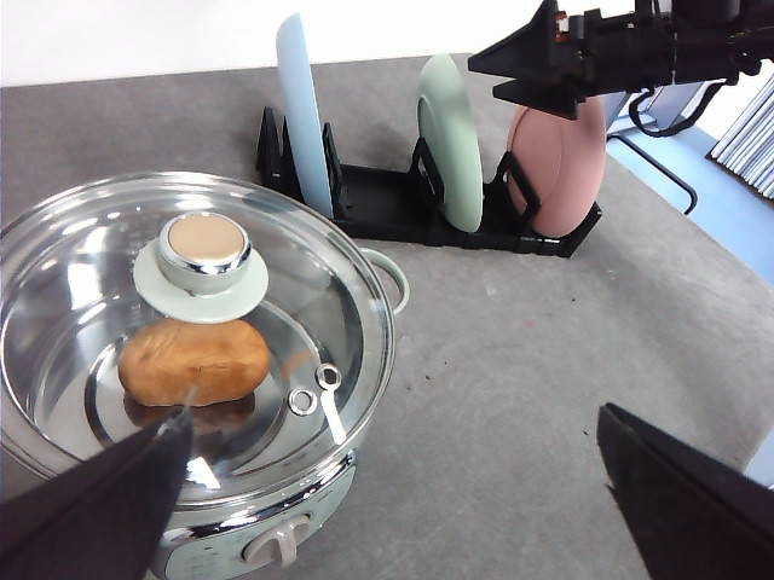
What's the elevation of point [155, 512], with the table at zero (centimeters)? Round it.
31 centimeters

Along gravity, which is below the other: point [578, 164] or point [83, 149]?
point [83, 149]

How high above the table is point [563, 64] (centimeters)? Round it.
26 centimeters

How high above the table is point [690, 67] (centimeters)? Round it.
30 centimeters

